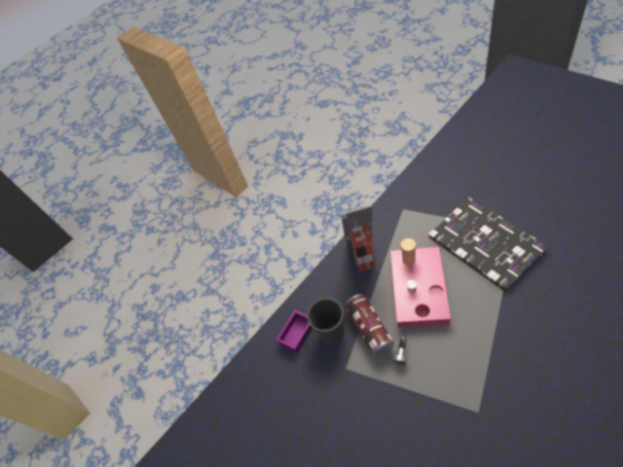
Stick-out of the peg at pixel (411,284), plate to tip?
0.027 meters
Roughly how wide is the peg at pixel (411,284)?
0.020 meters
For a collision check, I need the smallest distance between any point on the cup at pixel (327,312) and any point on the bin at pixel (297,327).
0.016 meters
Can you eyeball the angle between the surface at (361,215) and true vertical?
18°
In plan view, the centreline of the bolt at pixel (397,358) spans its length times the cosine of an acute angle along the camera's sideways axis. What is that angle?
75°
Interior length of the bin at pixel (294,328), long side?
0.073 meters
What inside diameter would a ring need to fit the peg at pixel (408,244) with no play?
0.032 meters
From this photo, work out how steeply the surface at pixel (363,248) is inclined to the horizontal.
90°
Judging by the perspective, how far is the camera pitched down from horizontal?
53°
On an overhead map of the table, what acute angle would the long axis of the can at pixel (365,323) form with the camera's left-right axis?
66°
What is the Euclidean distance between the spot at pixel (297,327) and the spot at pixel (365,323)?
0.170 meters
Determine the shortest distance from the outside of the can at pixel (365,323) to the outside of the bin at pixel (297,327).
0.077 meters
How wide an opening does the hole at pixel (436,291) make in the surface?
0.032 meters
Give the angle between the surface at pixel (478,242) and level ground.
0°
